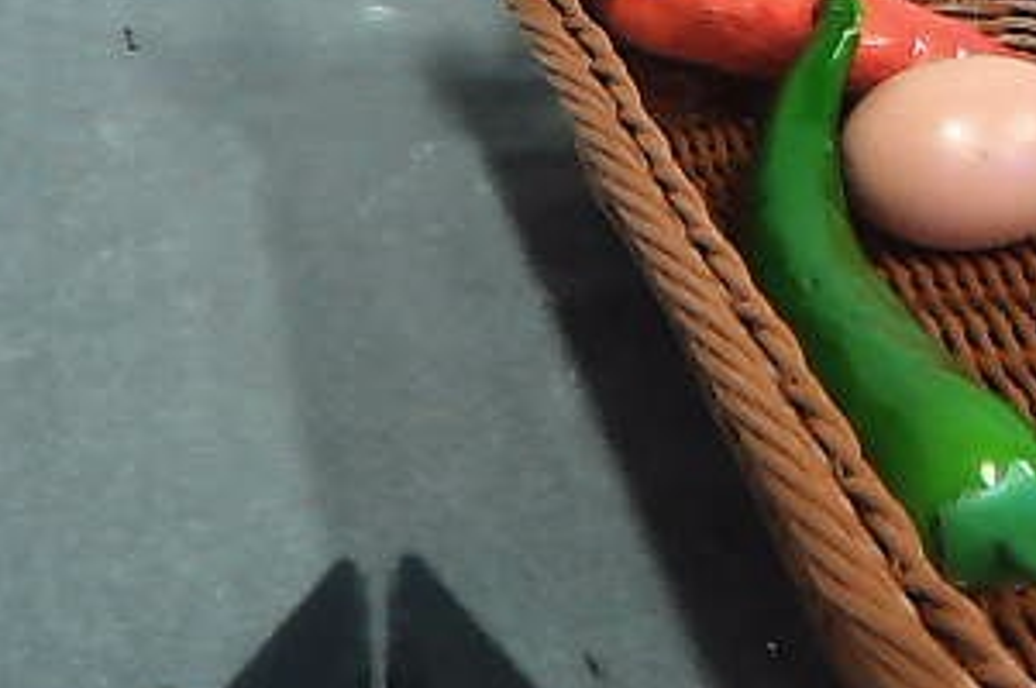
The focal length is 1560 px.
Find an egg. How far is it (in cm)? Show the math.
Pixel: (968, 153)
Edges: (960, 60), (986, 244)
Apparent size = √((986 - 960)² + (244 - 60)²) = 186 px
Actual size ≈ 4.2 cm
Distance = focal length · actual size / apparent size = 1560 · 4.2 / 186 = 35.2 cm
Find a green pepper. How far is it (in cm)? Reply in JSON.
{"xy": [979, 479], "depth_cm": 25.1}
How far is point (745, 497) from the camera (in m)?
0.32
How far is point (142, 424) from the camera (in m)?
0.33
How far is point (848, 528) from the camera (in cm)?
21.6
